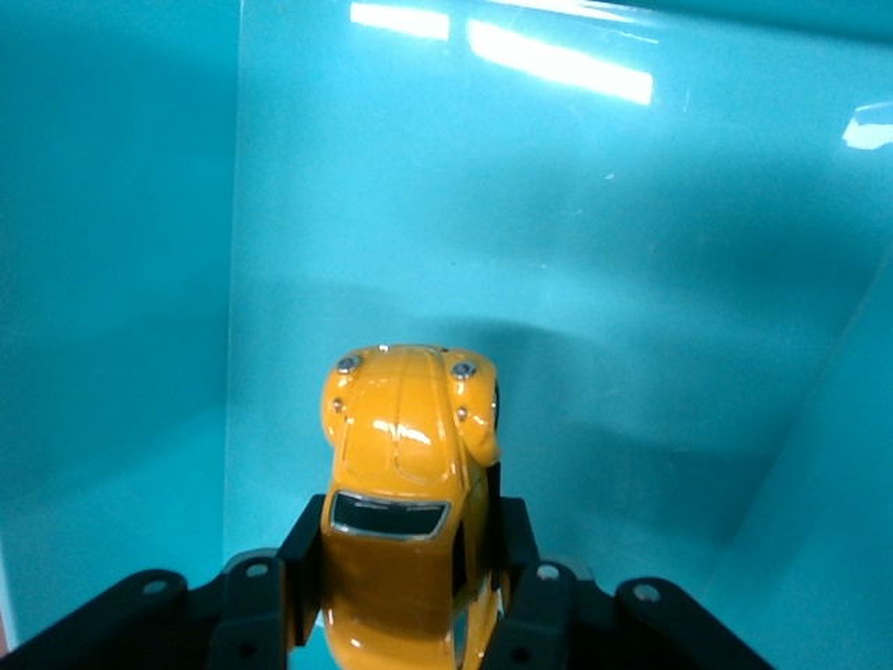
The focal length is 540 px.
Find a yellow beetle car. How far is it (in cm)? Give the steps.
Location: (410, 412)
Opposite edges: (324, 507), (487, 507)
Size in the image = 487 - 324 = 163 px
Physical size ≈ 4.0 cm
Depth = focal length · physical size / size in the image = 540 · 4.0 / 163 = 13.3 cm
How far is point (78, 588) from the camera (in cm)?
19.0
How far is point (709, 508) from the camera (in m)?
0.201
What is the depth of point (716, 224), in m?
0.170
